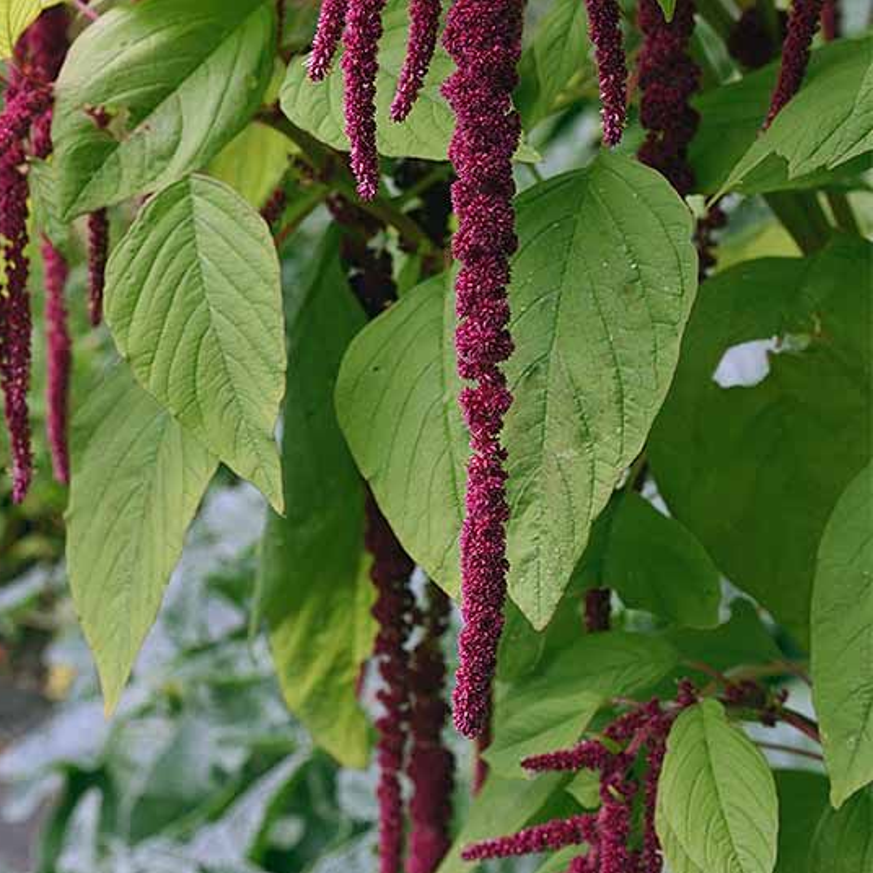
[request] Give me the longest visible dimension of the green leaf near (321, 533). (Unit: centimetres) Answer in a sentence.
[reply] Measured along its longest side, the green leaf near (321, 533) is about 22.1 cm.
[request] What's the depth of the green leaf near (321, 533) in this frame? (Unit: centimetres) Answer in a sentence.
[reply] The distance from the camera to the green leaf near (321, 533) comes out to 112.9 cm.
